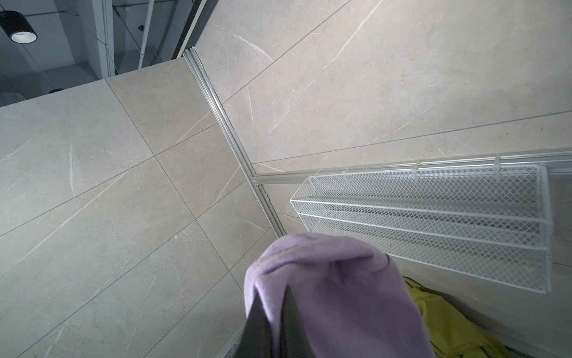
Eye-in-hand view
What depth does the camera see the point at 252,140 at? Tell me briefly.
The point at 252,140 lies at roughly 78.0cm from the camera.
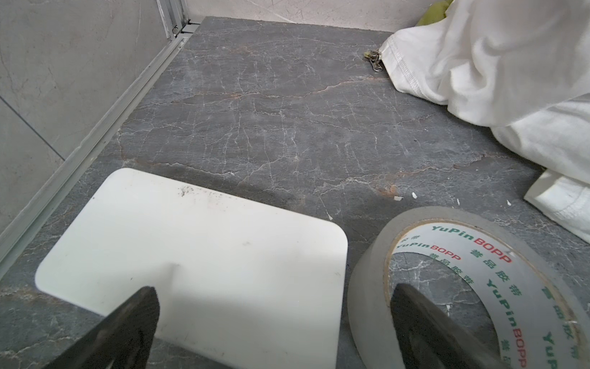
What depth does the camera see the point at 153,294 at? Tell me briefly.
The point at 153,294 lies at roughly 9.5cm from the camera.
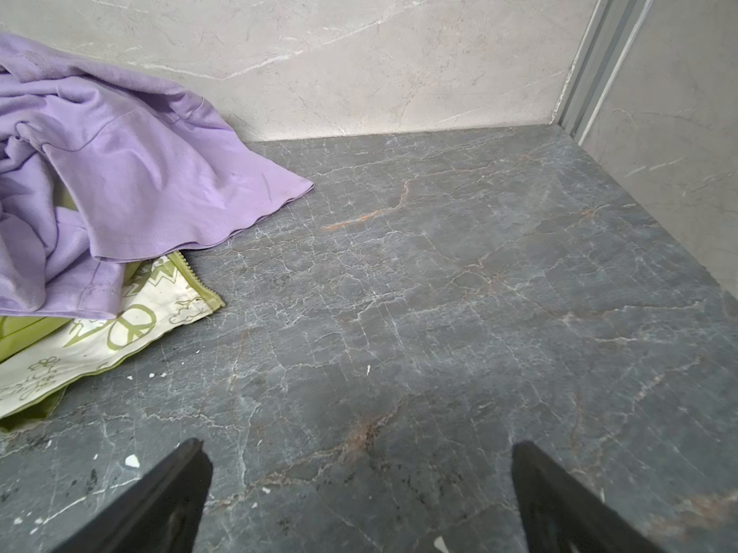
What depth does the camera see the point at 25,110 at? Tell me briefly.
The point at 25,110 lies at roughly 22.7cm from the camera.
